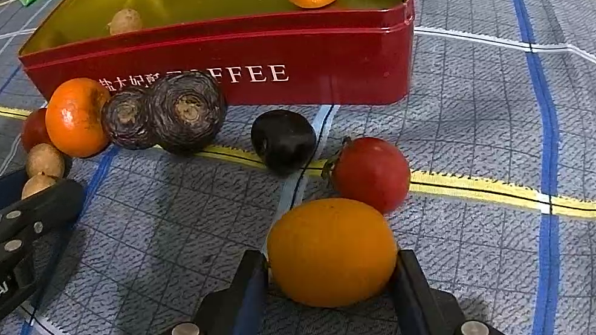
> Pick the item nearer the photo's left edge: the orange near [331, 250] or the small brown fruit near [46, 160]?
the small brown fruit
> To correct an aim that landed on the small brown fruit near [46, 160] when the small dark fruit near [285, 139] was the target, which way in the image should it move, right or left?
right
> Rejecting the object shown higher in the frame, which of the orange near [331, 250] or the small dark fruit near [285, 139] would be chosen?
the orange
